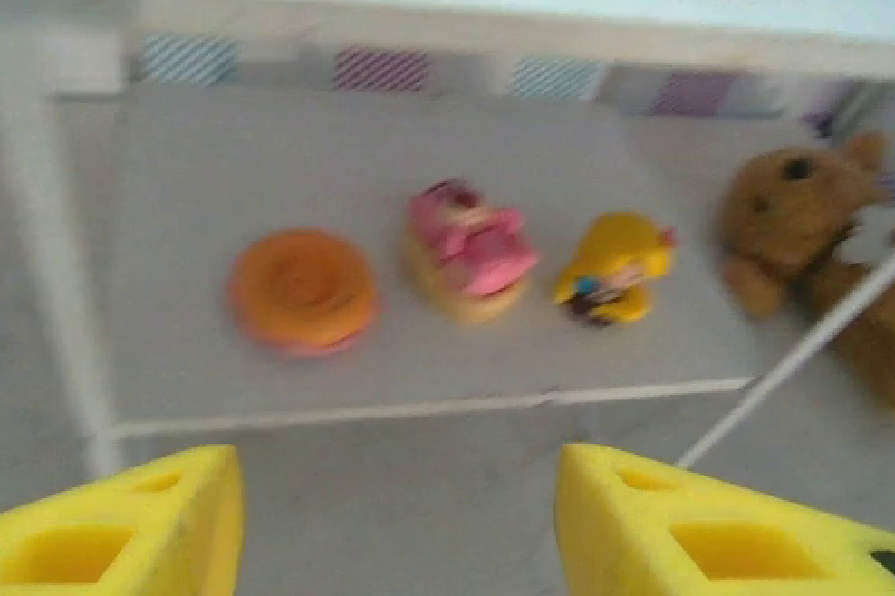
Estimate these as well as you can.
Suppose a straight sweep across the picture passes the orange disc @ <301, 283> and then the yellow duck @ <624, 249>. Does it end on the left or right side?
right
If crop_x is updated from the yellow duck @ <624, 249>'s center x to the orange disc @ <301, 283>'s center x, does the crop move toward the right or left?
left
